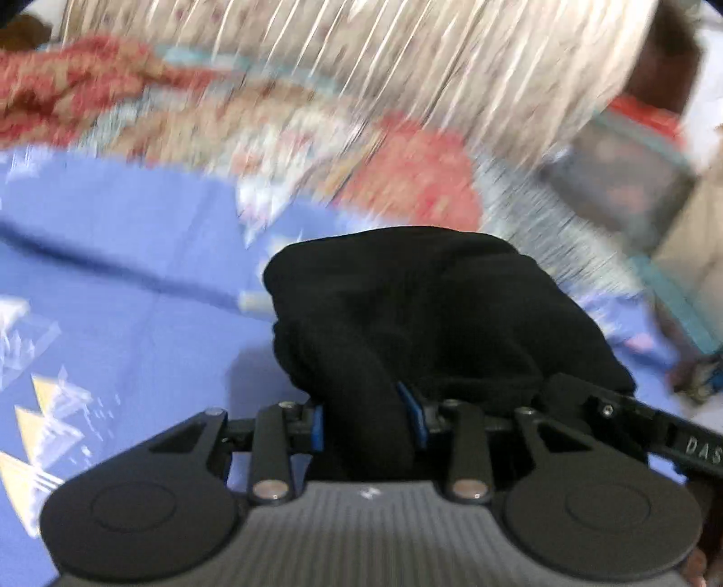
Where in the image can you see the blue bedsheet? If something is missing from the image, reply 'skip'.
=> (127, 253)
